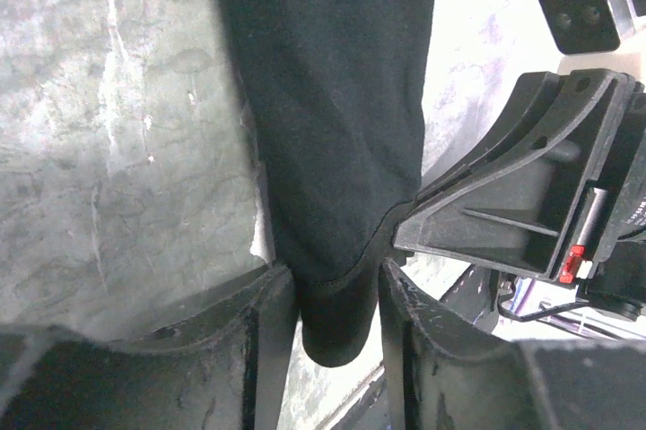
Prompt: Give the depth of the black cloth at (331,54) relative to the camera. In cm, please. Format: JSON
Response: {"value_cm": 12.3}

